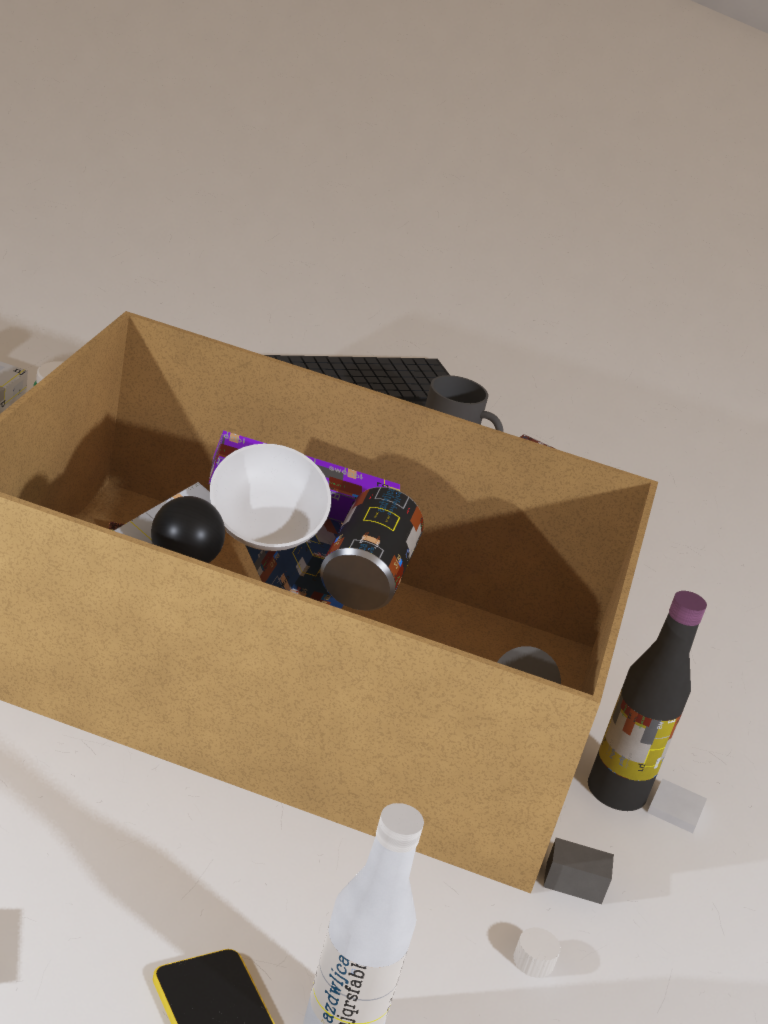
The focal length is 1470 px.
I need to know which is nearer the camera, the tile at (x=677, y=805) or the surface at (x=5, y=157).
(A) the tile at (x=677, y=805)
(B) the surface at (x=5, y=157)
Answer: (A) the tile at (x=677, y=805)
I want to know how far the ball at (x=189, y=528) is from the camera.
(A) 2.14 meters
(B) 1.30 meters
(C) 0.78 meters
Answer: (B) 1.30 meters
please estimate depth for the block at (x=578, y=870)
(A) 2.79 meters
(B) 1.29 meters
(C) 6.06 meters
Answer: (B) 1.29 meters
Would the surface at (x=448, y=533) be farther from the viewpoint than the surface at (x=364, y=673)?
(A) No
(B) Yes
Answer: (B) Yes
